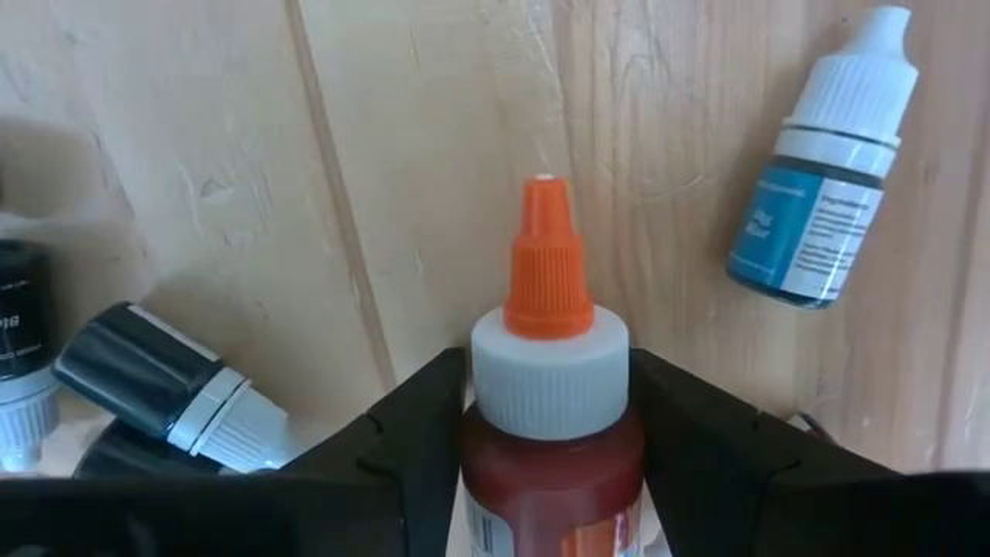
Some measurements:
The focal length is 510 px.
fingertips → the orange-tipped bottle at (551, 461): 3 centimetres
